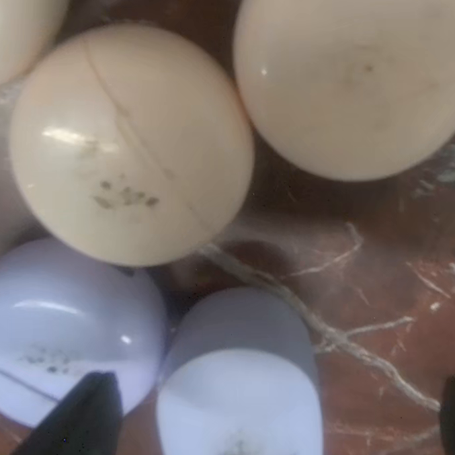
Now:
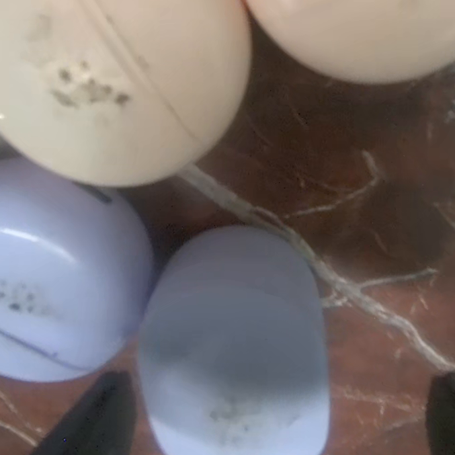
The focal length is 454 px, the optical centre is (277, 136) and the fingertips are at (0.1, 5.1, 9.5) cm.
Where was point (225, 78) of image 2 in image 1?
[234, 181]
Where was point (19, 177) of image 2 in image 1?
[56, 257]
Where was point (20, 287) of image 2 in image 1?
[57, 353]
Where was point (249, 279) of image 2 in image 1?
[253, 338]
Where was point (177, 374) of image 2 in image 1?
[190, 420]
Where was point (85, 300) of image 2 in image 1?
[113, 361]
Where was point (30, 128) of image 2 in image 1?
[73, 224]
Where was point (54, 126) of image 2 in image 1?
[94, 222]
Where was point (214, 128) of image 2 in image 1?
[224, 219]
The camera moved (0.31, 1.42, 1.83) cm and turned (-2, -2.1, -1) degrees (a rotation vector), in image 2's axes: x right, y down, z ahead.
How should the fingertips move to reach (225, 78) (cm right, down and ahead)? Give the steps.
Match in image 1: (234, 181)
Lens distortion: small, but non-square pixels can throw off triangulation
Depth by eye ~ 7.5 cm
Right of the camera = (x - centre x) * depth / focal length = (225 - 277) * 7.5 / 454 = -0.9 cm
Down from the camera = (y - centre y) * depth / focal length = (78 - 136) * 7.5 / 454 = -1.0 cm
From the fingertips = (right, down, depth) - fingertips = (-0.9, -1.0, 7.5) - (0.1, 5.1, 9.5) = (-1.0, -6.1, -2.0) cm
If I closed now, would that point be between the fingertips? no
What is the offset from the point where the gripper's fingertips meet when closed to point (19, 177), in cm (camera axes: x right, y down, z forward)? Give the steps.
Match in image 1: (56, 257)
Lens distortion: small, but non-square pixels can throw off triangulation
Depth by eye ~ 9.0 cm
Right of the camera = (x - centre x) * depth / focal length = (19 - 277) * 9.0 / 454 = -5.1 cm
Down from the camera = (y - centre y) * depth / focal length = (177 - 136) * 9.0 / 454 = 0.8 cm
From the fingertips = (right, down, depth) - fingertips = (-5.1, 0.8, 9.0) - (0.1, 5.1, 9.5) = (-5.2, -4.3, -0.5) cm
If I closed now, would that point be between the fingertips? no
